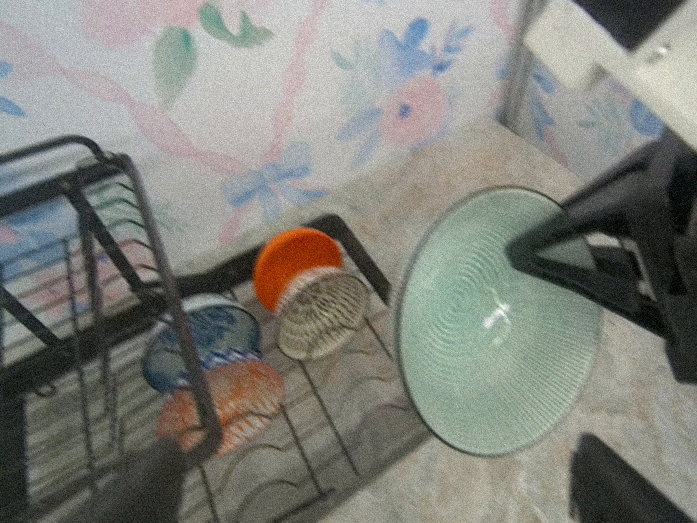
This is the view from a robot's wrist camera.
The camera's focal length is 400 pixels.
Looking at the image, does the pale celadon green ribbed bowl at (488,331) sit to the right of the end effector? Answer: Yes.
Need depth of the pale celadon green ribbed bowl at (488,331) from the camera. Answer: That's 9.0in.
